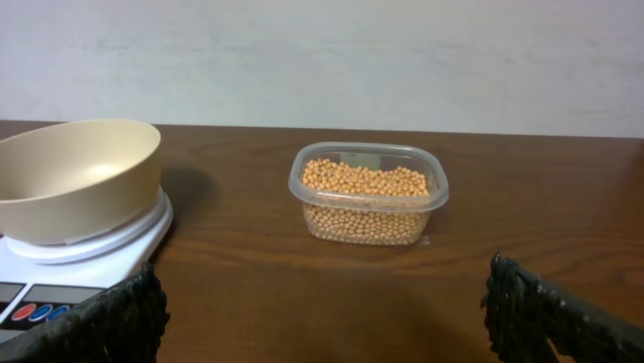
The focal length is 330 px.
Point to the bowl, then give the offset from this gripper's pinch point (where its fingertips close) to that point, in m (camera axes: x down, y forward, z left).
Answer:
(74, 176), offset (-0.038, 0.276, 0.280)

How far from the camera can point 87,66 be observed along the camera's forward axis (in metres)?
0.576

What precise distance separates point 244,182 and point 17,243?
241mm

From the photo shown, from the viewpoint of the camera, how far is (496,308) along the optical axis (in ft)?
0.279

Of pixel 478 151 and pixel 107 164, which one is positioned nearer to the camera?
pixel 107 164

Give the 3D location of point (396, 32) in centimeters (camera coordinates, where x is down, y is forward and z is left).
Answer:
(-23.8, 52.6, -12.6)

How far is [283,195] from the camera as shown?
1.408ft

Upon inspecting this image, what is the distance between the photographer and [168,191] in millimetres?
436

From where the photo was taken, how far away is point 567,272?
1.021 ft

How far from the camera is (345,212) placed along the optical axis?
31.6 cm

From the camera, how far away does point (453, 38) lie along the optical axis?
0.527m

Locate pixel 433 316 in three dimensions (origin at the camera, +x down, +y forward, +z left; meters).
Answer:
(0.115, 0.274, -0.096)

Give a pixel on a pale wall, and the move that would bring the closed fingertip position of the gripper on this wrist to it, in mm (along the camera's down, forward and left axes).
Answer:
(322, 50), offset (-250, 450, -6)

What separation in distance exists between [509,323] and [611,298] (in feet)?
1.001

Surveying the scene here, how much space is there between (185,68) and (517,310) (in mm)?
611

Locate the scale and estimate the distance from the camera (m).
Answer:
(69, 272), 0.284 m

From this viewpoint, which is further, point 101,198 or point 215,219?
point 215,219

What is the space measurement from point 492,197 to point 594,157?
238 mm

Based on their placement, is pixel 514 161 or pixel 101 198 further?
pixel 514 161

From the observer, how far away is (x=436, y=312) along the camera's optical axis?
0.277 metres
